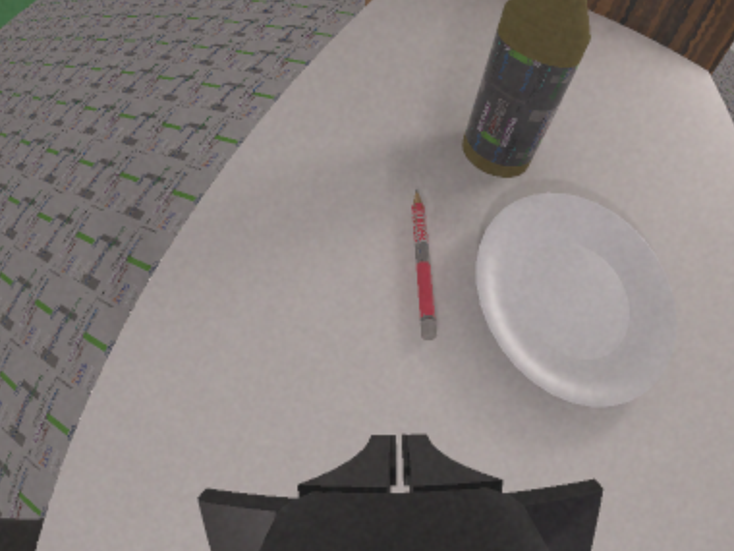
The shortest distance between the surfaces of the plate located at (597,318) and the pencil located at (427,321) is 3cm.
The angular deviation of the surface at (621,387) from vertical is 65 degrees.
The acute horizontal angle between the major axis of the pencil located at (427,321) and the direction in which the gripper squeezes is 89 degrees.
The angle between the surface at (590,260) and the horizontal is 2 degrees.
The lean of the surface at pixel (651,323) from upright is 64 degrees.
